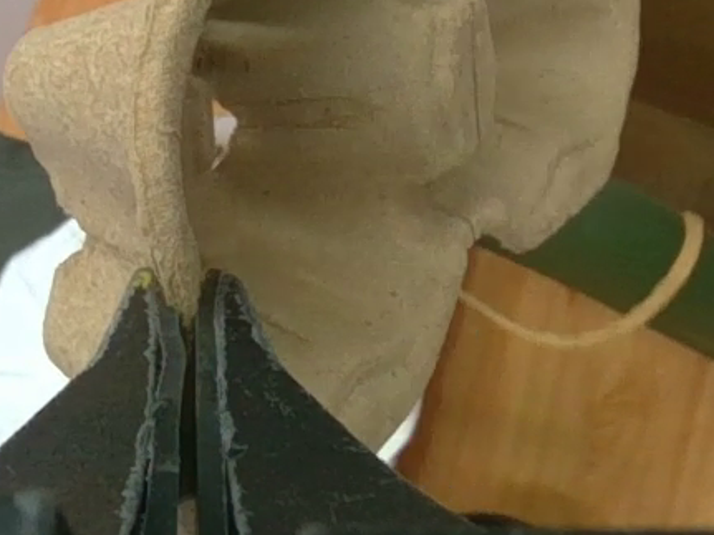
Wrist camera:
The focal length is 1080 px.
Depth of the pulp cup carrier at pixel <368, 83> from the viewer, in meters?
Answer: 0.177
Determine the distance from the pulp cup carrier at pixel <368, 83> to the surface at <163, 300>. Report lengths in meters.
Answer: 0.065
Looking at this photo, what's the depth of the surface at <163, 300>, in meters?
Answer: 0.128
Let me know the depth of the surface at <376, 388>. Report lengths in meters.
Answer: 0.183
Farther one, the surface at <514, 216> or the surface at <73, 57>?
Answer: surface at <514, 216>
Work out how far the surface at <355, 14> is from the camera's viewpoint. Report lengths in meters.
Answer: 0.172
